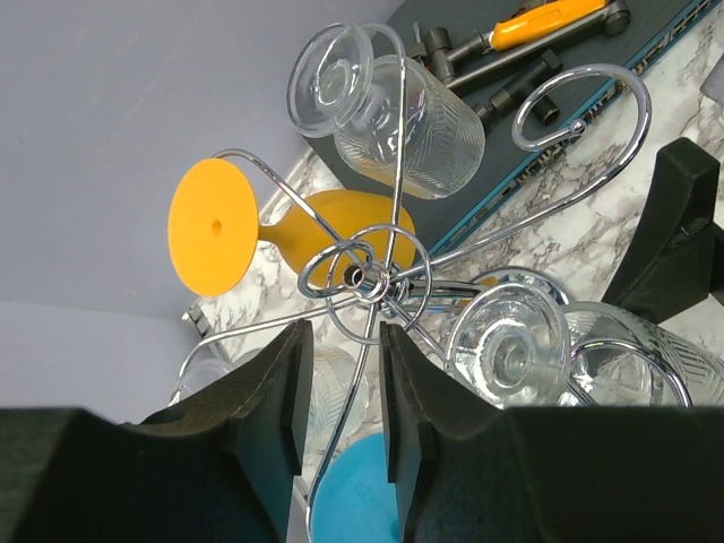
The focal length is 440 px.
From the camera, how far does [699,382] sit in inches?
6.60

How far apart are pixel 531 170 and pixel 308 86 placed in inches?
13.13

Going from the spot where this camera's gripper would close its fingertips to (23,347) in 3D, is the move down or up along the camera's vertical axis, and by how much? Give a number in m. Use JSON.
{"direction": "down", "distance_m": 0.064}

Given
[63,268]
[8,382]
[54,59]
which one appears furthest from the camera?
[63,268]

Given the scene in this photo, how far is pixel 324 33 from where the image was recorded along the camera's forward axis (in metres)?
0.22

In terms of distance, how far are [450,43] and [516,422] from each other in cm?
57.0

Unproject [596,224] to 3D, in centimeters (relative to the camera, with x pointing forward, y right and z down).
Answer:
(46.0, 24.1, -5.5)

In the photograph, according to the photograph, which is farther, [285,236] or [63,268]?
[63,268]

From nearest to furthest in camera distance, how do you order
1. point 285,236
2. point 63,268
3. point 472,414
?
point 472,414 → point 285,236 → point 63,268

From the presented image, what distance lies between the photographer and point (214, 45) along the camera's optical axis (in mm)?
499

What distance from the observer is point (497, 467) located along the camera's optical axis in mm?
34

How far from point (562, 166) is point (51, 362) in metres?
0.64

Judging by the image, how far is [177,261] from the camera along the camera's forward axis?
9.98 inches

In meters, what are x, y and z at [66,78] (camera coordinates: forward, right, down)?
(0.436, -0.298, -0.197)

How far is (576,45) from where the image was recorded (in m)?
0.46

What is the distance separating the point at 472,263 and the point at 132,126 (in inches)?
16.67

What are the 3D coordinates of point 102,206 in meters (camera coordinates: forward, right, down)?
(0.549, -0.329, -0.088)

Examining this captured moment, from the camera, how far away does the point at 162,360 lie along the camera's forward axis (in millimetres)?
661

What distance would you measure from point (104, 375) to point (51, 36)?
38.7 cm

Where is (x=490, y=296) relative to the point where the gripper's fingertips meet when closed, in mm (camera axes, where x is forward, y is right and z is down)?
(13, 52, -12)

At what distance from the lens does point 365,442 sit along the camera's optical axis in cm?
17.7

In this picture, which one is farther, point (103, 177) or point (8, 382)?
point (103, 177)

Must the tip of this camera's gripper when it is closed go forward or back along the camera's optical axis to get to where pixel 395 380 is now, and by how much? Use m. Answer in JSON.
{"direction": "back", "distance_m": 0.053}

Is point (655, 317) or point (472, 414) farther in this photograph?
point (655, 317)

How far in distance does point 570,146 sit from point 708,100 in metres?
0.13

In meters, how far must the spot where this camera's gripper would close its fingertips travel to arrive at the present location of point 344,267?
0.06

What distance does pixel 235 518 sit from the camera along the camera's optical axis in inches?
2.58
